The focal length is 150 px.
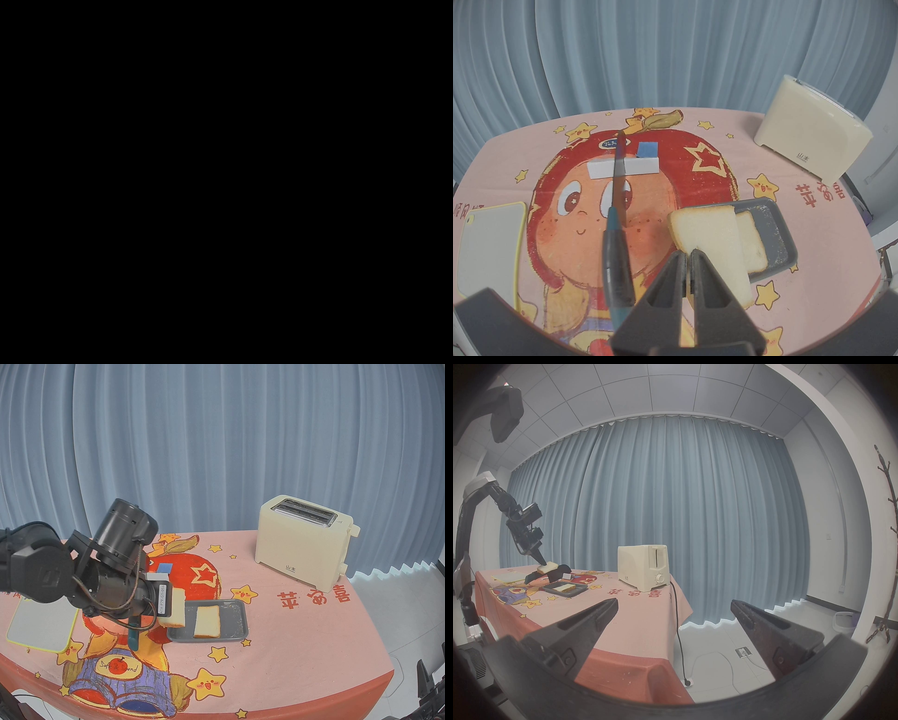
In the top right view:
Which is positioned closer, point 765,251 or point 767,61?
point 765,251

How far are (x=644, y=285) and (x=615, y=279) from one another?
6.2cm

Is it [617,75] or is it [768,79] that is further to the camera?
[768,79]

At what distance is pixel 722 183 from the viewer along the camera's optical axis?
0.234 meters

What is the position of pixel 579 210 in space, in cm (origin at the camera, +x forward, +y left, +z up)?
(19.2, 14.4, -4.8)

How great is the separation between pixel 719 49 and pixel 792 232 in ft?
3.004

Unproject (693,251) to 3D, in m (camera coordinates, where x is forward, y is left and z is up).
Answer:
(0.081, -0.010, -0.044)

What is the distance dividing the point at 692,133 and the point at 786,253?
11.40 inches

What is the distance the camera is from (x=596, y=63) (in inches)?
24.81

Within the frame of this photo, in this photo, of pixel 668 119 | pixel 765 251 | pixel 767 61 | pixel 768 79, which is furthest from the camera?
pixel 768 79

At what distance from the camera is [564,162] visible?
250 mm

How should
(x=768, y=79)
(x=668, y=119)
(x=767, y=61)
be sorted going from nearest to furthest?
(x=668, y=119)
(x=767, y=61)
(x=768, y=79)

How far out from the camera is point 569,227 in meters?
0.174

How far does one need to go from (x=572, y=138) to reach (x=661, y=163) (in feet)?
0.771

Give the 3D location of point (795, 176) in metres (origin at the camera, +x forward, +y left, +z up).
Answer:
(0.253, -0.257, 0.004)

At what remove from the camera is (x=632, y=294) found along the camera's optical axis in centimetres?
9.5

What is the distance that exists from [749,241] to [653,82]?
0.891m

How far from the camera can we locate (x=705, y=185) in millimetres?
230

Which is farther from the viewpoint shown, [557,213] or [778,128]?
[778,128]

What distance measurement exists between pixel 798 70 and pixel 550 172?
1412 millimetres

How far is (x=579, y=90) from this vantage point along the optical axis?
708mm

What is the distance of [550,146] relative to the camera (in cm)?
28.2

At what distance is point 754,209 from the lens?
199 mm
